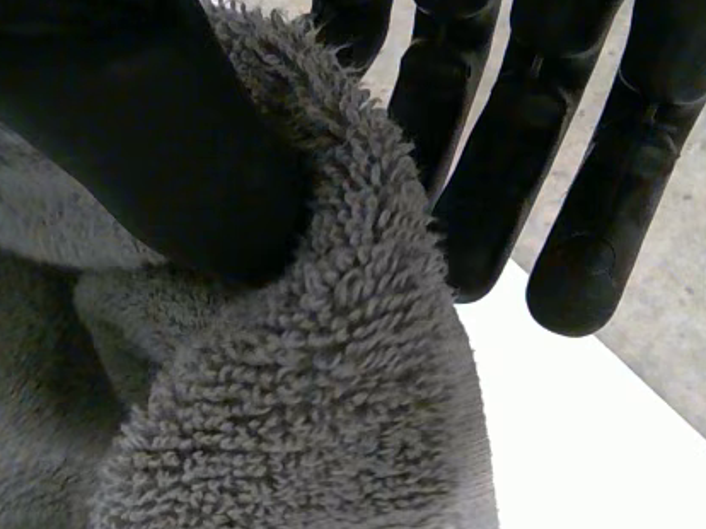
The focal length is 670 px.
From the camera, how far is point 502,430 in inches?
15.08

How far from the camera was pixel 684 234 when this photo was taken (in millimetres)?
558

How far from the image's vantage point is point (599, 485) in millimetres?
401

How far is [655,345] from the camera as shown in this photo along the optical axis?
0.58m

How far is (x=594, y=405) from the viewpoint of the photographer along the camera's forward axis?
48.6cm

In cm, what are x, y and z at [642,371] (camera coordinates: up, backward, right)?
(-9.5, -58.9, 25.8)

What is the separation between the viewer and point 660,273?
0.57 meters

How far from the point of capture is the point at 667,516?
1.380 ft

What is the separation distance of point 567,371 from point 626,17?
0.29 meters

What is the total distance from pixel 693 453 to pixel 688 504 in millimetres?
91

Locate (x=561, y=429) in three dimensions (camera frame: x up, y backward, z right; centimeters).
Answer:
(-10.7, -42.8, 13.6)

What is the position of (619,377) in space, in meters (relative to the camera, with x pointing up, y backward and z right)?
(-0.096, -0.561, 0.226)

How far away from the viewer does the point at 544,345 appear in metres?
0.52

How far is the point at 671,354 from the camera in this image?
0.57 meters
